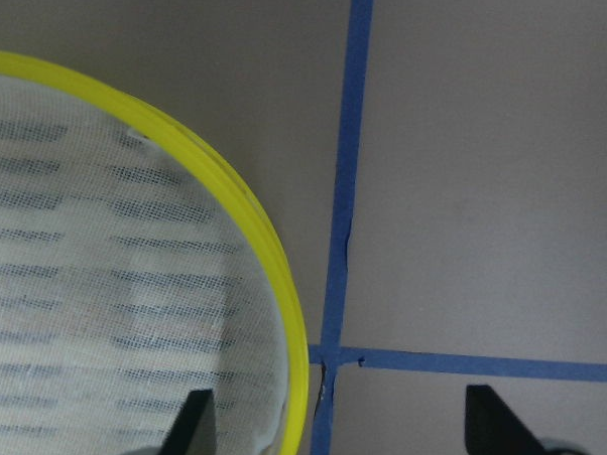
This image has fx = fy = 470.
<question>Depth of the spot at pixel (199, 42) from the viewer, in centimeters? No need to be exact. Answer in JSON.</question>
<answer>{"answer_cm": 20}</answer>
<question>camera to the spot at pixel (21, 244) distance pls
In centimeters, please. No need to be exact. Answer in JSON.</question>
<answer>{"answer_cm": 19}</answer>
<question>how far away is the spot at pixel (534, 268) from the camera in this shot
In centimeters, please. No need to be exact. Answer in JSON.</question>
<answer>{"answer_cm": 23}</answer>
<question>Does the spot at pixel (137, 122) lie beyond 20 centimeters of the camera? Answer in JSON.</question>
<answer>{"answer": false}</answer>
